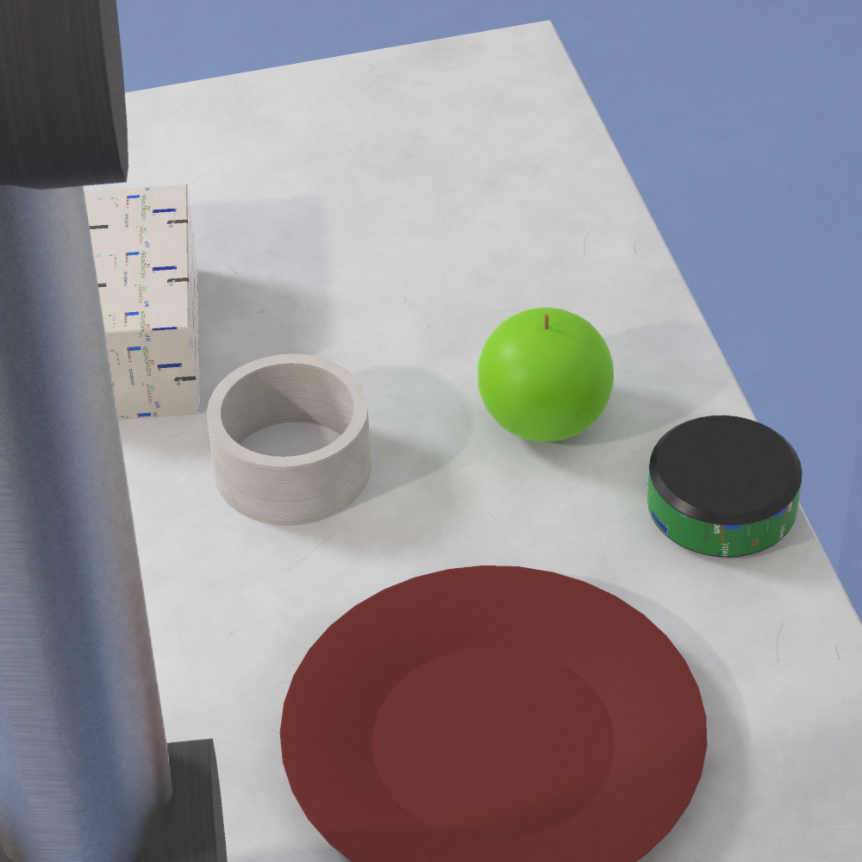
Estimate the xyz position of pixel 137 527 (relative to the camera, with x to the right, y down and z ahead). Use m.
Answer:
(-0.167, 0.055, 1.330)

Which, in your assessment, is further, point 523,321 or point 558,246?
point 558,246

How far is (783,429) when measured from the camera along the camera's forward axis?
264.6 centimetres

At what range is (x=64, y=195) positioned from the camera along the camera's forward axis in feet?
2.610

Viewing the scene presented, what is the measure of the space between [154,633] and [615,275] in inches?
15.48

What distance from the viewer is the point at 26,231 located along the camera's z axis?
0.786 m

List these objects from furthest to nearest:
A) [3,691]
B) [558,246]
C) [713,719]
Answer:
[558,246]
[713,719]
[3,691]

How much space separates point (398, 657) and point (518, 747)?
0.086 m

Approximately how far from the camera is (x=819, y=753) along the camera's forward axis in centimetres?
120.8

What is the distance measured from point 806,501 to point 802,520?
4.133 ft

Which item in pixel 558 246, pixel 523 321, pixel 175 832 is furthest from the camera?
pixel 558 246

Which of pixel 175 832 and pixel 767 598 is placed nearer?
pixel 175 832

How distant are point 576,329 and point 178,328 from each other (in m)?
0.228

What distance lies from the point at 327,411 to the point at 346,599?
13.5 centimetres

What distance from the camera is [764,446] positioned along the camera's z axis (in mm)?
1317

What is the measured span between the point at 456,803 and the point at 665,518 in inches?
8.56

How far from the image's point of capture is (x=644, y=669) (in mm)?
1233

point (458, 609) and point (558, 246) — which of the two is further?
point (558, 246)

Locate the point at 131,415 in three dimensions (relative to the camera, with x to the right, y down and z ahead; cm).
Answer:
(-17.8, -0.9, 139.1)

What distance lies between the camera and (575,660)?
1.247 meters

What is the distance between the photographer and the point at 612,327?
144.1 centimetres

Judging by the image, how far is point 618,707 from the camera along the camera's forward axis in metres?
1.224

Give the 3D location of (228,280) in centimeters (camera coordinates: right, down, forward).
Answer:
(-12.8, -9.5, 148.0)
